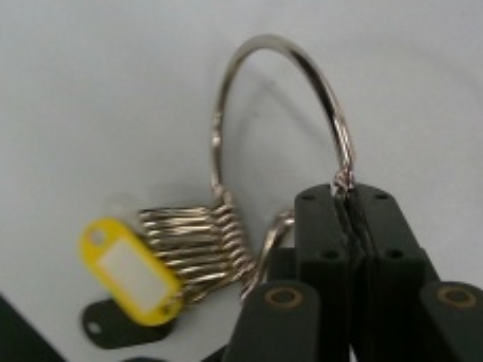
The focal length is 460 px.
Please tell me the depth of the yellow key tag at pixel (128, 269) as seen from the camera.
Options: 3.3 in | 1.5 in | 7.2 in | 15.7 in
7.2 in

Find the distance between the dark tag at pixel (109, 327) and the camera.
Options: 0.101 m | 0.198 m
0.198 m

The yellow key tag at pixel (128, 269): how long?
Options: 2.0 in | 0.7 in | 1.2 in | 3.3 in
2.0 in

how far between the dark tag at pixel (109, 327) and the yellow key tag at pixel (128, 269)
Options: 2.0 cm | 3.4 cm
3.4 cm

